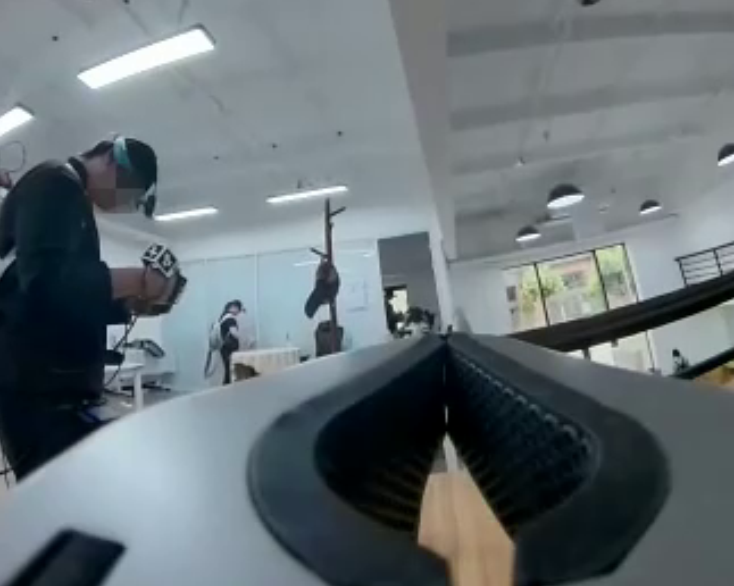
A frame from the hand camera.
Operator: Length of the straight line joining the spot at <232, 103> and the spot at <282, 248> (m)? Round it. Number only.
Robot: 2.8
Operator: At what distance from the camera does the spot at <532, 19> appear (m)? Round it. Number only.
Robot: 2.2
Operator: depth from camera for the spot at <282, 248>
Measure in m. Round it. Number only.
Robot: 6.0
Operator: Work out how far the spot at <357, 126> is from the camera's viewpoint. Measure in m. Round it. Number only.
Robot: 4.2
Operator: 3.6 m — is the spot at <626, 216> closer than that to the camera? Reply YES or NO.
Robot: NO
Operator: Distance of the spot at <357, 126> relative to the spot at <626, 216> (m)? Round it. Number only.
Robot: 5.8
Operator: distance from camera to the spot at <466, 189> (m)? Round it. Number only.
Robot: 5.7
